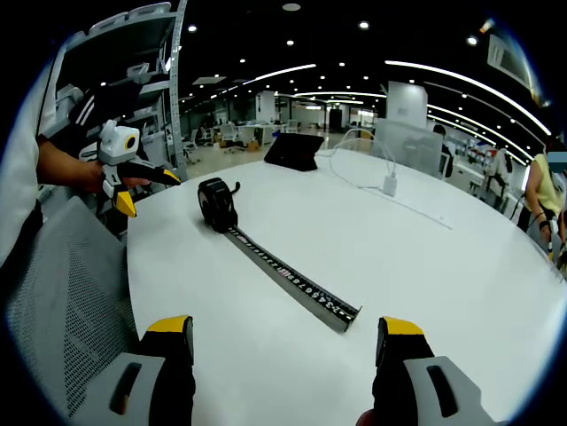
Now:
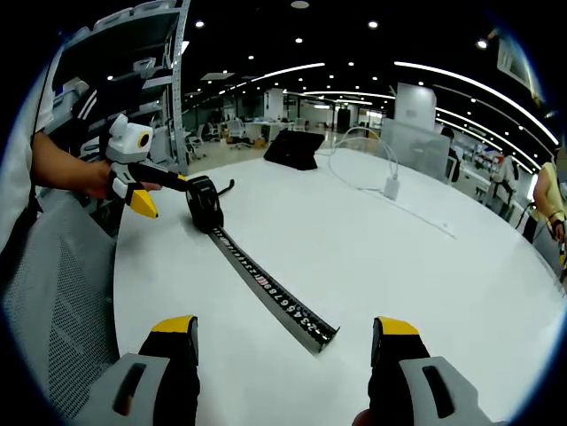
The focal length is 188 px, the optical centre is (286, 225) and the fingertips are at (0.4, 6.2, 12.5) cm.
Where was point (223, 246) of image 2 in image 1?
[241, 244]
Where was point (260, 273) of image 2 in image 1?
[281, 266]
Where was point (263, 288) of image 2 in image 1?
[287, 280]
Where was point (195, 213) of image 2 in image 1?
[208, 214]
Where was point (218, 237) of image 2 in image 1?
[234, 236]
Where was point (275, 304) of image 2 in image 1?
[300, 293]
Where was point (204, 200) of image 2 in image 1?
[219, 200]
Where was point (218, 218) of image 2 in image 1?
[233, 218]
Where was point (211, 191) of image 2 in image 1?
[226, 192]
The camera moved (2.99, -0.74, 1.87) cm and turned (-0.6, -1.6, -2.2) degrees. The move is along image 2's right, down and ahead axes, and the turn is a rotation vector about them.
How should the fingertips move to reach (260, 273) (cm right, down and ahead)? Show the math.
In image 1: (281, 266)
Lens distortion: small
With the camera's turn undone = (281, 266) rotated by (0.6, 1.6, 2.2) degrees = (285, 264)
Shift in x = 285 - 260 = 25 px
Pixels from centre = 285 - 286 = -1 px
Depth = (focal length * move right - pixels from centre * move ahead) / shift = (188 * 2.99 - (-1) * 1.87) / 25 = (562.12 - (-1.87)) / 25 = 563.99 / 25 = 22.6 cm
Right of the camera ~ -3.3 cm
Down from the camera ~ 6.0 cm
Offset = (right, down, depth) - fingertips = (-3.3, 6.0, 22.6) - (0.4, 6.2, 12.5) = (-3.7, -0.2, 10.1) cm
Between the fingers? no
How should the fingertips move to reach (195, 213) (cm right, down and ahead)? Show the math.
In image 1: (208, 214)
Lens distortion: too large to triangulate
Estimated depth ~ 30.3 cm
Right of the camera ~ -16.1 cm
Down from the camera ~ -2.1 cm
Offset = (right, down, depth) - fingertips = (-16.1, -2.1, 30.3) - (0.4, 6.2, 12.5) = (-16.5, -8.3, 17.8) cm
Between the fingers? no
